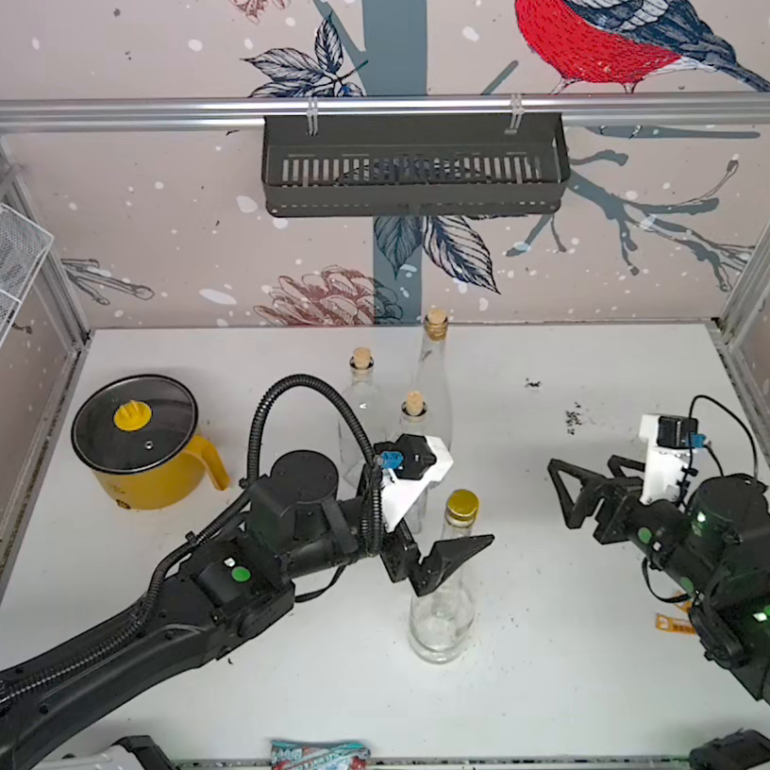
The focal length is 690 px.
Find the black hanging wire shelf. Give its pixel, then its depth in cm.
(309, 172), 94.9 cm
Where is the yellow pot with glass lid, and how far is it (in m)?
(142, 449), 0.921 m
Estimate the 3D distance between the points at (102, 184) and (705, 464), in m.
0.918
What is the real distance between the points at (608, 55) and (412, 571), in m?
0.730
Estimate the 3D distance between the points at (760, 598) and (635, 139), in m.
0.681
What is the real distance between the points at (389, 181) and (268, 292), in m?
0.300
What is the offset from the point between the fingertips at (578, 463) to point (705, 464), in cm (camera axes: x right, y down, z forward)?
8.6, -1.3, -12.2
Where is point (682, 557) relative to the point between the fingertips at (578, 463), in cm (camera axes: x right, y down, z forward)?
5.6, 7.3, -14.1
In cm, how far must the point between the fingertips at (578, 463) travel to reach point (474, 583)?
18.9
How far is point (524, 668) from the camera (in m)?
0.854
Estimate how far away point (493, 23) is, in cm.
89.1
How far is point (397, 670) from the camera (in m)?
0.868
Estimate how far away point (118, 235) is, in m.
1.105
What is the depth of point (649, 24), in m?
0.890
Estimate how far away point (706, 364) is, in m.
1.206
